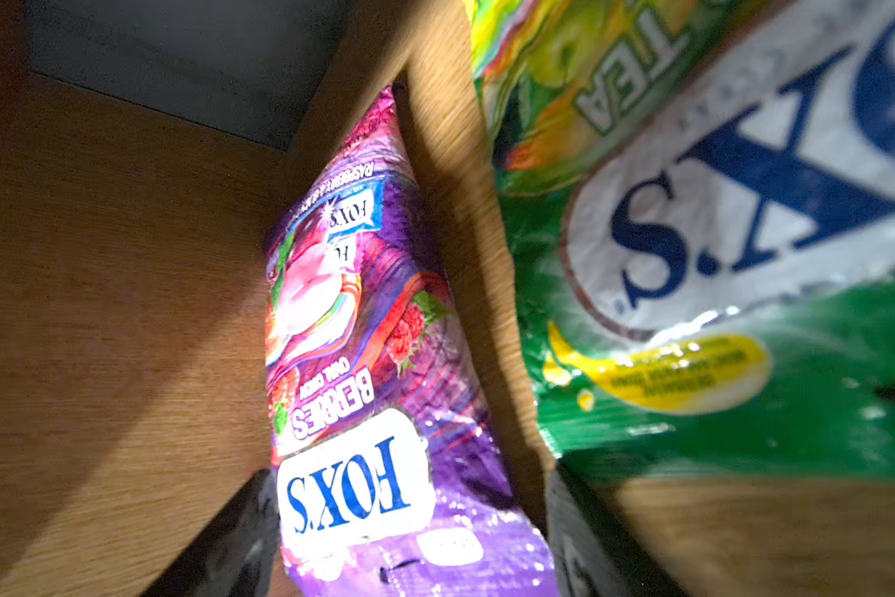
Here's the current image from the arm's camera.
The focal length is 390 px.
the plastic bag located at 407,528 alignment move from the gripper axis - Left by 0.2 cm, down by 3.3 cm
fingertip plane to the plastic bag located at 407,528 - 1.2 cm
